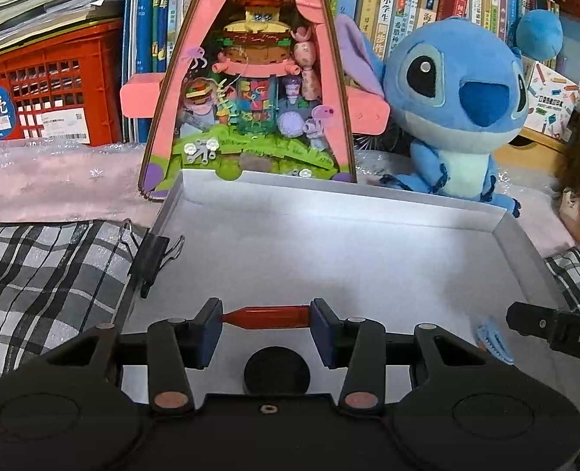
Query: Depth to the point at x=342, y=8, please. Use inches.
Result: 11.6 in
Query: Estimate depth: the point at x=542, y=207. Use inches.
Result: 13.5 in
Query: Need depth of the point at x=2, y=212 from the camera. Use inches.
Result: 8.0 in
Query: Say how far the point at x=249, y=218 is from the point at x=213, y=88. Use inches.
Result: 4.0 in
